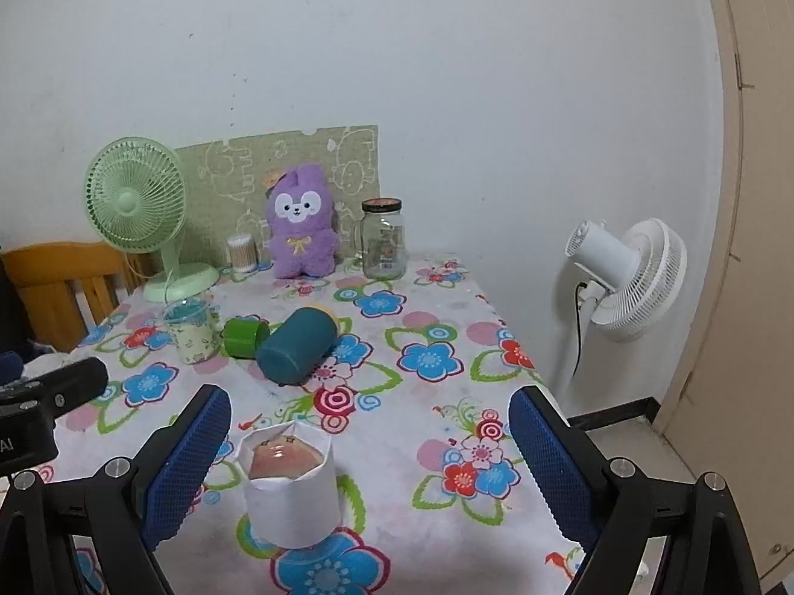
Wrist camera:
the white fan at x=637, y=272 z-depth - 0.620 m
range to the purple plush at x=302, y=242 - 0.696 m
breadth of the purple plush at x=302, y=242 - 0.125 m
